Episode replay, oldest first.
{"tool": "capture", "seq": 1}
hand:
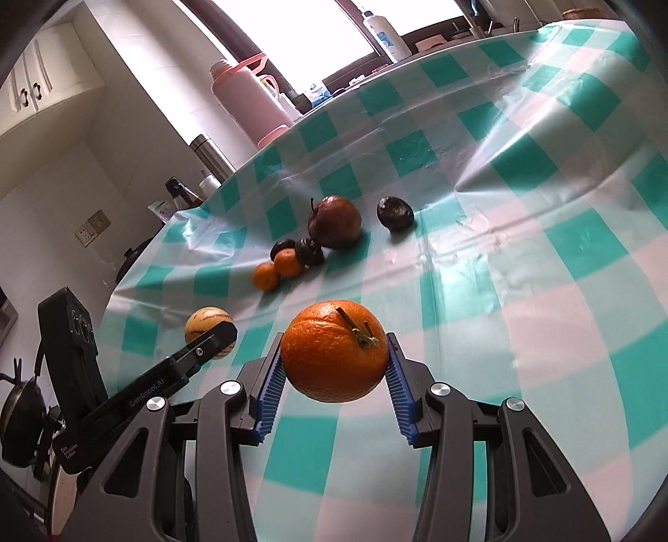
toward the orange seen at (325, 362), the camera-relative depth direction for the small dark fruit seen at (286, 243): closer
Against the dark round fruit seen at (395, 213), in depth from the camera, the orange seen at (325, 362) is closer.
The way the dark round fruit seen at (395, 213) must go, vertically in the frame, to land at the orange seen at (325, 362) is down.
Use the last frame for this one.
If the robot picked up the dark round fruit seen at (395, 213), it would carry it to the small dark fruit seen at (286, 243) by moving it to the left in the frame.
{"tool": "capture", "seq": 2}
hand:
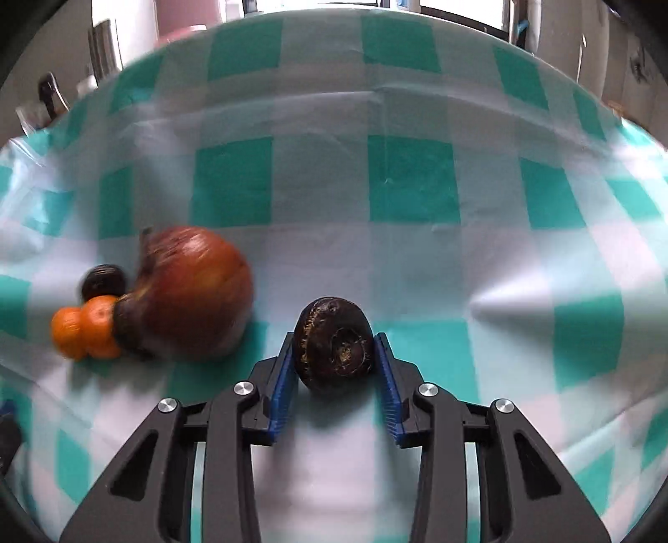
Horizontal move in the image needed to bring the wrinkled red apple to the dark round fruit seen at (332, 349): right.
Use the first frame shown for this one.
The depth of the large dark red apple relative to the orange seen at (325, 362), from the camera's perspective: farther.
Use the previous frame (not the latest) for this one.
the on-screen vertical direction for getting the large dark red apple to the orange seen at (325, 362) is down
